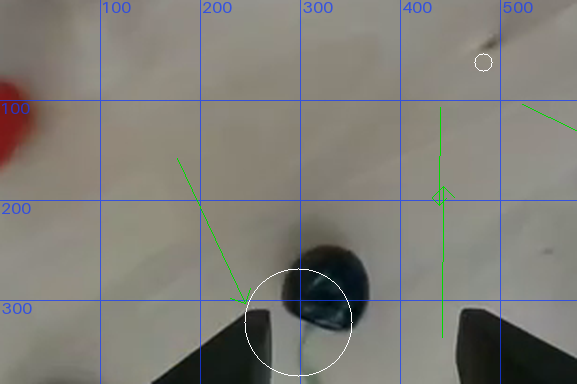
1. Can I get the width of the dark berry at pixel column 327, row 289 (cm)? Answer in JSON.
{"result_cm": 2.6}
